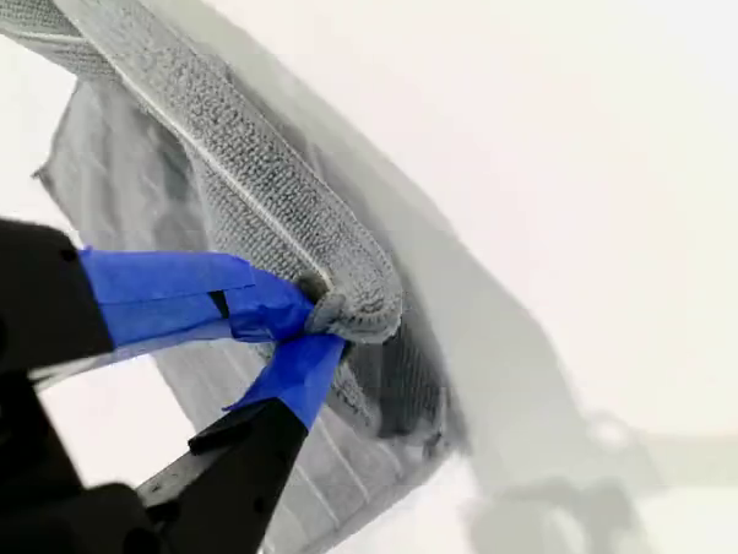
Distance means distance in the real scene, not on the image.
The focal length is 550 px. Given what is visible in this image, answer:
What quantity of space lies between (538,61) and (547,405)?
0.387 ft

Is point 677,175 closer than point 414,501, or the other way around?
point 677,175

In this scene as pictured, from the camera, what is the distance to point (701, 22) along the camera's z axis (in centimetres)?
15.3

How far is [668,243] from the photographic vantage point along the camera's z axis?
6.72 inches

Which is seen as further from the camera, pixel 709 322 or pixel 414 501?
pixel 414 501

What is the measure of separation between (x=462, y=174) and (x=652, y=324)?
0.083 meters

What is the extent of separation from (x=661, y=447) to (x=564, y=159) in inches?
3.85

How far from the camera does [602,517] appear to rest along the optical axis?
18.7 cm

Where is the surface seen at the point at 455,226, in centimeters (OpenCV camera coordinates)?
(3.3, -1.9, 21.1)

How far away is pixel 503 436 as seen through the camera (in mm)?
207

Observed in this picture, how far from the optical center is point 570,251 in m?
0.189

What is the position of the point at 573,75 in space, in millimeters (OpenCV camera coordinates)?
(65, -65, 177)

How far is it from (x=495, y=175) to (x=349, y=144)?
6.7 centimetres

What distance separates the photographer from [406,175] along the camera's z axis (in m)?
0.221

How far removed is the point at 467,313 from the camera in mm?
210

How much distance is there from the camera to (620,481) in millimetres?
183
